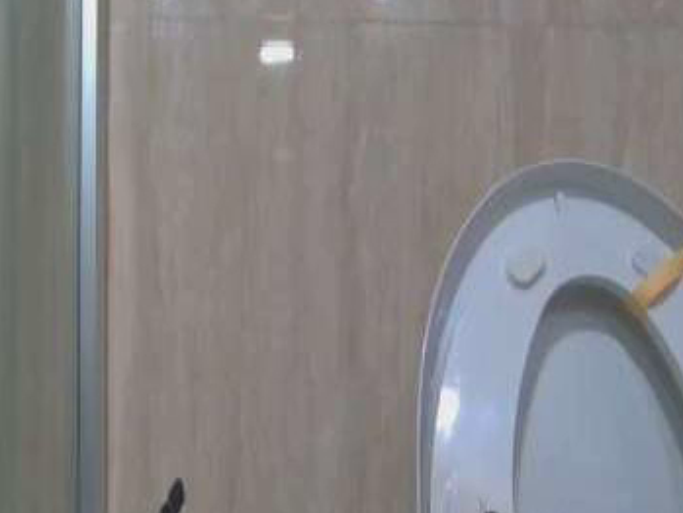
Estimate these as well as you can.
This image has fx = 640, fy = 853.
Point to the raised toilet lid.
<500, 243>
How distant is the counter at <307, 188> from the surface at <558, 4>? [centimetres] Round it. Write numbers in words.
Not found.
